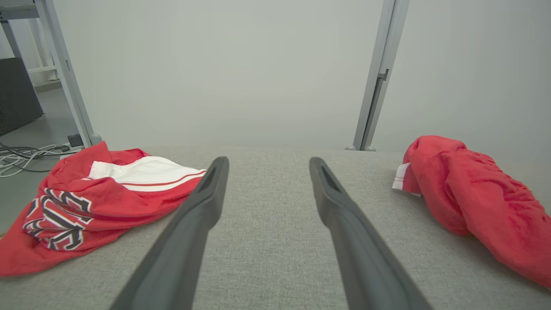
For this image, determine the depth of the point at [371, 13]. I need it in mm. 567 mm from the camera.
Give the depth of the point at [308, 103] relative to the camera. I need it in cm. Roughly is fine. The point at [308, 103] sits about 69 cm away.
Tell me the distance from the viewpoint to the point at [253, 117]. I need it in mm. 724 mm.
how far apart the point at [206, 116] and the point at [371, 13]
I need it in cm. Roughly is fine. Close to 59 cm.
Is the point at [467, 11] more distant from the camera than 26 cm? yes
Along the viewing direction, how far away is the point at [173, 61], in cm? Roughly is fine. It's roughly 65 cm from the lens.
